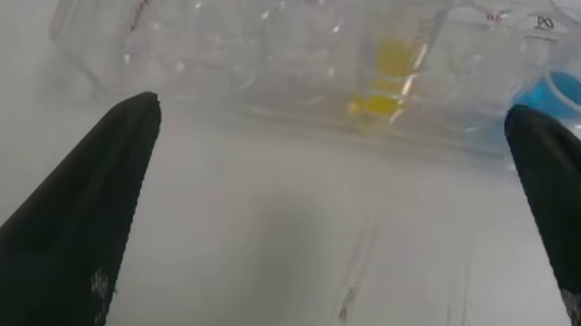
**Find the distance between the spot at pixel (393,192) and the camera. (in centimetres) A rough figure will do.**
~24 centimetres.

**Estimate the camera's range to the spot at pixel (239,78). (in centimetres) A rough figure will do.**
~25 centimetres.

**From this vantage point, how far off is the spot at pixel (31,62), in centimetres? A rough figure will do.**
~26 centimetres.

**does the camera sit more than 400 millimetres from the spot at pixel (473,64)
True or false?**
False.

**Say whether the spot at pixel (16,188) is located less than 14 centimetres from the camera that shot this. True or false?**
False.

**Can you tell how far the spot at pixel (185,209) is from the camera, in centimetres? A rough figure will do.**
~24 centimetres.

